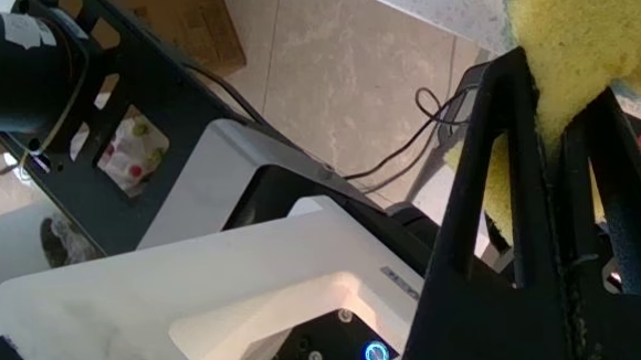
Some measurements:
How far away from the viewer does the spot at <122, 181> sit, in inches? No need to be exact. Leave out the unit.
22
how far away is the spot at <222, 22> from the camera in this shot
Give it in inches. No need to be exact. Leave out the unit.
67
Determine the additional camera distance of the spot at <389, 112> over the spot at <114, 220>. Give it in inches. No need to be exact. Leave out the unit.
36
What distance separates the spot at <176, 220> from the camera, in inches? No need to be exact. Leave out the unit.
21
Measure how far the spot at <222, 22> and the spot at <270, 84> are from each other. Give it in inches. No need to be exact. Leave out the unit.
7
